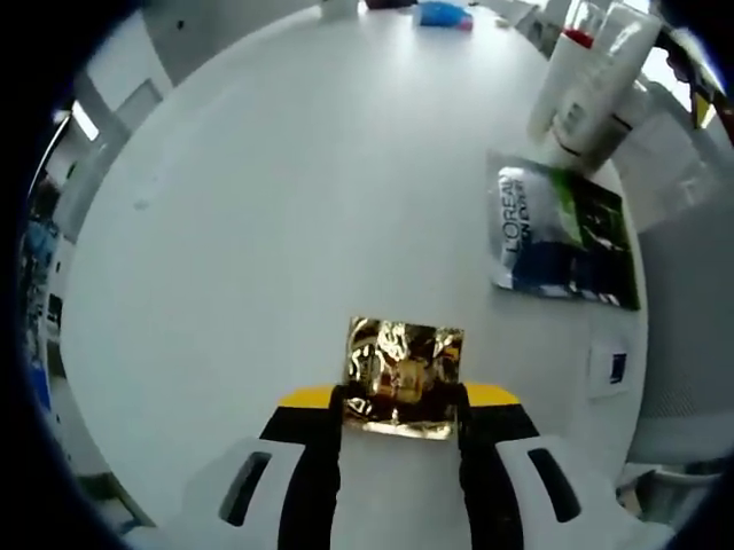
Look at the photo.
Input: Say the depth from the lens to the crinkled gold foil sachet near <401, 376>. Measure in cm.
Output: 12.3
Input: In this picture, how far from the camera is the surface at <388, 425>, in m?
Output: 0.117
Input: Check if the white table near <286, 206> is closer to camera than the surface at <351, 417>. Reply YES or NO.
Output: NO
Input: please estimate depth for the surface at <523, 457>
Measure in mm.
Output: 48
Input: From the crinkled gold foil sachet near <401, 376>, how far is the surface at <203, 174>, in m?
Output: 0.264
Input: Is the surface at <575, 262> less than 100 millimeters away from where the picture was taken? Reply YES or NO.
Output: NO
